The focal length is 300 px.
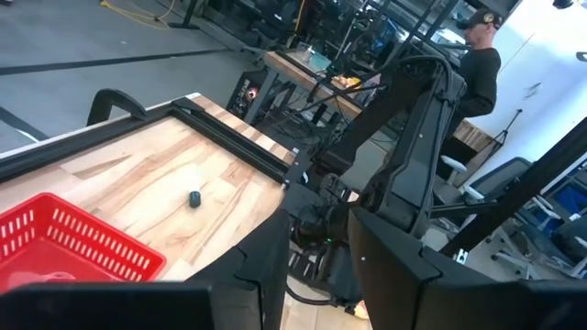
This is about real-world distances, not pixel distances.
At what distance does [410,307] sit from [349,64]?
8.866ft

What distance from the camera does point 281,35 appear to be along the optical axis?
4.391m

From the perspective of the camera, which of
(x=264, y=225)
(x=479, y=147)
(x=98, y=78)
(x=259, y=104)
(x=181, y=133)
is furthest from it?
(x=479, y=147)

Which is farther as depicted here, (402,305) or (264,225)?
(264,225)

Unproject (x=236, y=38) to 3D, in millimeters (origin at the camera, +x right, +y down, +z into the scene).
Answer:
(-986, -2164, 4930)

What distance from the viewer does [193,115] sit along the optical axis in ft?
2.391

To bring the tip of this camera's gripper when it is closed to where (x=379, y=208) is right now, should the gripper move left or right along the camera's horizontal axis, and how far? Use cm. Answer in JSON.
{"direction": "right", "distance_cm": 7.7}

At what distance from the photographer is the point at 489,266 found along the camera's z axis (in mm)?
3330

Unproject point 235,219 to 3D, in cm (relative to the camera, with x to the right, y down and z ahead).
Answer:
(-10.7, 9.2, 53.1)

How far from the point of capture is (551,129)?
4027 millimetres

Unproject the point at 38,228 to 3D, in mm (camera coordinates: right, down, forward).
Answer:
(-284, 67, 324)

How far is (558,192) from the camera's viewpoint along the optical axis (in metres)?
3.921

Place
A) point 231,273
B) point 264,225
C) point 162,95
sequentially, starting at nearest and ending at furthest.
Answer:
point 231,273 → point 264,225 → point 162,95

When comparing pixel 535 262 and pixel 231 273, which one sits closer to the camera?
pixel 231 273

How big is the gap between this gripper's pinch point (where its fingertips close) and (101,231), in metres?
0.317

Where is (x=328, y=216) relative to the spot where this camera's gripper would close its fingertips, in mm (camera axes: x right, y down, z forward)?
(36, 48, 297)

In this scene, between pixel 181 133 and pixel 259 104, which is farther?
pixel 259 104

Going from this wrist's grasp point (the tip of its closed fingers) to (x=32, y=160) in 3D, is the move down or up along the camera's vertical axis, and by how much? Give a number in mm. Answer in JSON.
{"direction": "up", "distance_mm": 29}

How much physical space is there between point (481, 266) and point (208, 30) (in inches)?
204.03

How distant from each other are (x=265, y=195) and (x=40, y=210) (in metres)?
0.384

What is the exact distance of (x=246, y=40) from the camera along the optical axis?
4875 mm

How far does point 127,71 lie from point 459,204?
112.59 inches

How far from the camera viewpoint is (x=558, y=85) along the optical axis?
12.918 feet

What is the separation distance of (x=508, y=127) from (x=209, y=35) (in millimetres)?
4958

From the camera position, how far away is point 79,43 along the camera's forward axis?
2.573 meters

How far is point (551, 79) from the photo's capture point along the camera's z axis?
394.7cm

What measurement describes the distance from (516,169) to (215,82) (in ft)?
10.022
